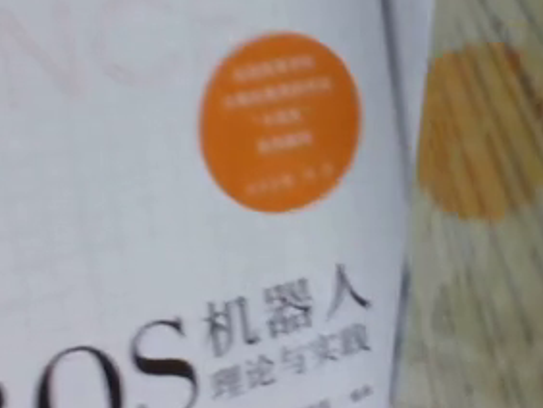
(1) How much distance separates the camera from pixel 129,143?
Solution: 0.321 meters.
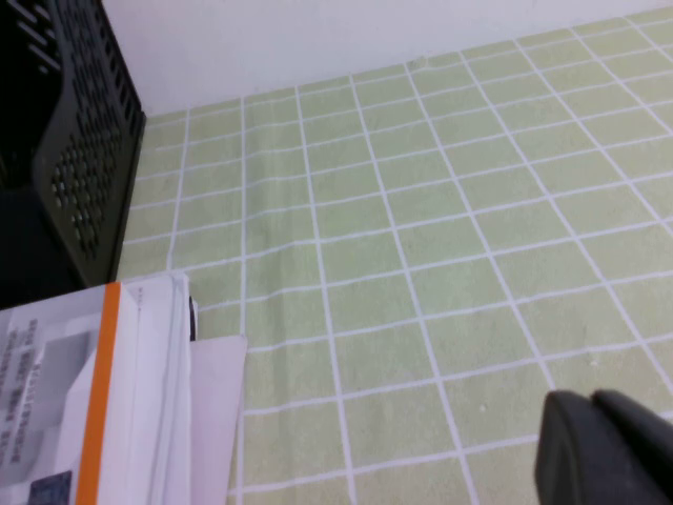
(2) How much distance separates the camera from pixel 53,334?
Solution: 0.290 meters.
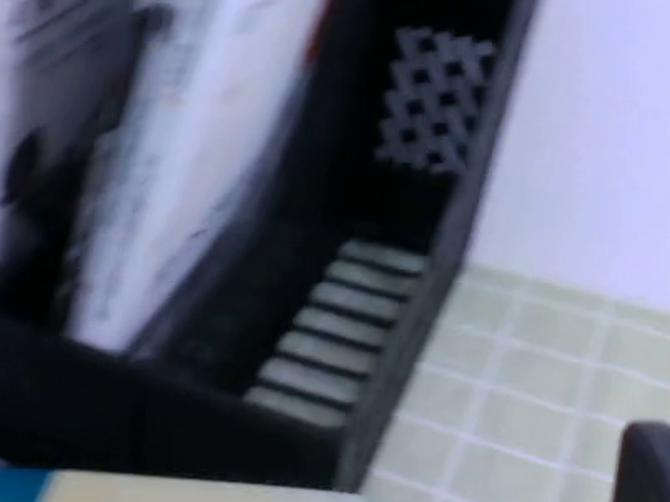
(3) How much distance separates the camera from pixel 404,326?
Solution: 0.408 meters.
